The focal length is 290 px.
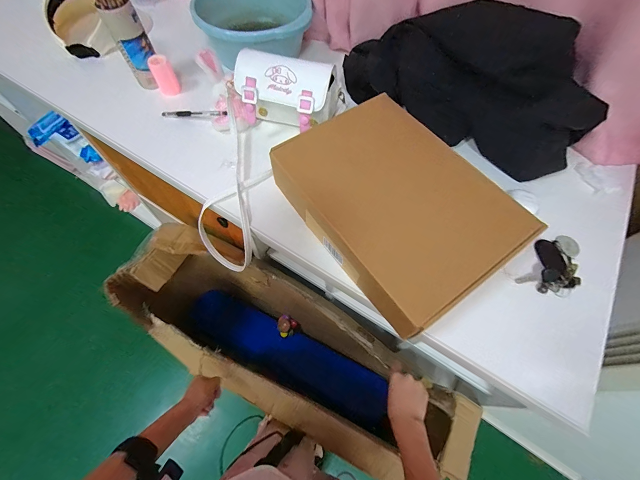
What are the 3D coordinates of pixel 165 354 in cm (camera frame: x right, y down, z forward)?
(-53.5, 39.5, 100.9)

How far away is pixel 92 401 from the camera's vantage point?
90.5 cm

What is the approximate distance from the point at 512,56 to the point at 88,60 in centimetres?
101.5

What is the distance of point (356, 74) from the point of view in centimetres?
67.3

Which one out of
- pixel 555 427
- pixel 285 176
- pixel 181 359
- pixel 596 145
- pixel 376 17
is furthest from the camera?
pixel 555 427

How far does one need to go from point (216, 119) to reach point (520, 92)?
0.598m

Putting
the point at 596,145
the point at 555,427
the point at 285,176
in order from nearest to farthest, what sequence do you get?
1. the point at 285,176
2. the point at 596,145
3. the point at 555,427

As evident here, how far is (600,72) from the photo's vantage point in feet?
1.676

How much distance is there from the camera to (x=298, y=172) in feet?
1.733

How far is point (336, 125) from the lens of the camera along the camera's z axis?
20.92 inches

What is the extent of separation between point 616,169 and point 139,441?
96.9 cm

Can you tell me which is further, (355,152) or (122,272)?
(122,272)

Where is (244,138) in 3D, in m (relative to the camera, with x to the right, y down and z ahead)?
(-0.163, -0.220, 0.630)

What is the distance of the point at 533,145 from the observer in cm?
54.9

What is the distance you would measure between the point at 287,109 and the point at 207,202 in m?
0.260

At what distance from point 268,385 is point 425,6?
2.899 ft

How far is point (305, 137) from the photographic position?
0.516 m

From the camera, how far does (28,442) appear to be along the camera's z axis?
31.51 inches

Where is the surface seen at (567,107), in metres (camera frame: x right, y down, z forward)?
(0.429, -0.229, 0.504)

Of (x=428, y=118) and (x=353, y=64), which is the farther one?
(x=353, y=64)

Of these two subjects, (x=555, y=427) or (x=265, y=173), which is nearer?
(x=265, y=173)

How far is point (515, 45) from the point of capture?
52.8cm

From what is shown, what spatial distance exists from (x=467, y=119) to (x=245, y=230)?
0.497m
